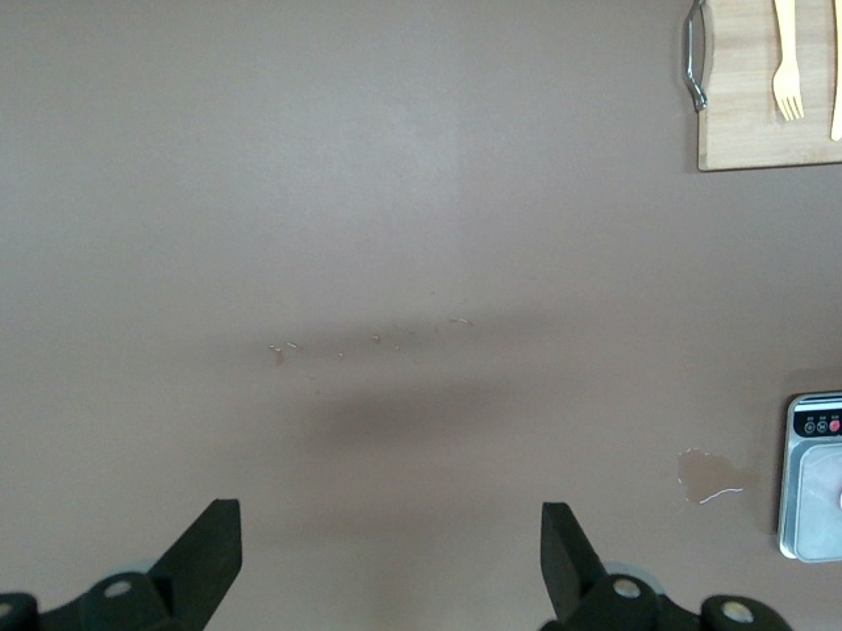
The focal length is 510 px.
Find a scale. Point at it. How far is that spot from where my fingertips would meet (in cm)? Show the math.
Where the fingertips would meet: at (393, 514), depth: about 16.4 cm
Scale: at (811, 492), depth: about 57.2 cm
Ahead = object depth - fingertip depth = 57.2 - 16.4 = 40.8 cm
Right of the fingertips: about 44.7 cm
Down from the fingertips: about 13.1 cm
Distance = sqrt(ahead^2 + right^2 + down^2) = sqrt(40.8^2 + 44.7^2 + 13.1^2) = 61.9 cm
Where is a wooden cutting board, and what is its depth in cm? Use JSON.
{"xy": [743, 132], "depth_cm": 52.8}
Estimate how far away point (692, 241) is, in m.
0.548
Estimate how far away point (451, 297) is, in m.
0.545
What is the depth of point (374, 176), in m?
0.518
